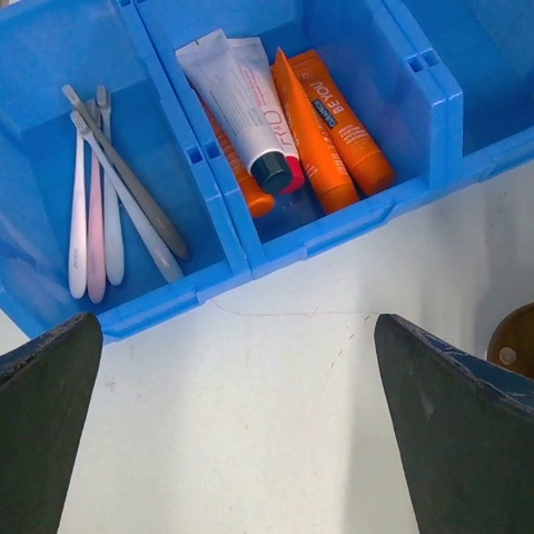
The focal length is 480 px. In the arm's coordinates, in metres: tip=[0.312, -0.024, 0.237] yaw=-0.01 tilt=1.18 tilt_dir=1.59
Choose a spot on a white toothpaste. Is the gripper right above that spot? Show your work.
White toothpaste: at (209, 66)
Where the gripper would land: (262, 382)
Error right in the picture ≈ -0.038 m
Error up in the picture ≈ 0.259 m
Picture right, in the arm's axes = (cos(yaw), sin(yaw)) = (cos(-0.01), sin(-0.01)) = (1.000, -0.010)
Picture up, in the arm's axes = (-sin(yaw), cos(yaw)) = (0.010, 1.000)
Move = error right × picture right + error up × picture up = -0.038 × (1.000, -0.010) + 0.259 × (0.010, 1.000) = (-0.035, 0.259) m
New position = tip + move = (0.312, -0.024) + (-0.035, 0.259) = (0.277, 0.235) m
Length of the move = √((-0.035)² + 0.259²) = 0.261 m
Lined up (within 0.02 m)? 0.261 ≥ 0.02, so no
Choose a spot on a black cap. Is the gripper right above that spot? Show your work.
Black cap: at (272, 175)
Where the gripper would land: (262, 382)
Error right in the picture ≈ 0.012 m
Error up in the picture ≈ 0.141 m
Picture right, in the arm's axes = (cos(yaw), sin(yaw)) = (cos(-0.01), sin(-0.01)) = (1.000, -0.010)
Picture up, in the arm's axes = (-sin(yaw), cos(yaw)) = (0.010, 1.000)
Move = error right × picture right + error up × picture up = 0.012 × (1.000, -0.010) + 0.141 × (0.010, 1.000) = (0.013, 0.141) m
New position = tip + move = (0.312, -0.024) + (0.013, 0.141) = (0.325, 0.117) m
Length of the move = √(0.013² + 0.141²) = 0.142 m
Lined up (within 0.02 m)? 0.142 ≥ 0.02, so no
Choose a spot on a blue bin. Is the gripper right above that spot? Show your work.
Blue bin: at (478, 80)
Where the gripper would land: (262, 382)
Error right in the picture ≈ 0.198 m
Error up in the picture ≈ 0.259 m
Picture right, in the arm's axes = (cos(yaw), sin(yaw)) = (cos(-0.01), sin(-0.01)) = (1.000, -0.010)
Picture up, in the arm's axes = (-sin(yaw), cos(yaw)) = (0.010, 1.000)
Move = error right × picture right + error up × picture up = 0.198 × (1.000, -0.010) + 0.259 × (0.010, 1.000) = (0.201, 0.257) m
New position = tip + move = (0.312, -0.024) + (0.201, 0.257) = (0.513, 0.233) m
Length of the move = √(0.201² + 0.257²) = 0.326 m
Lined up (within 0.02 m)? 0.326 ≥ 0.02, so no
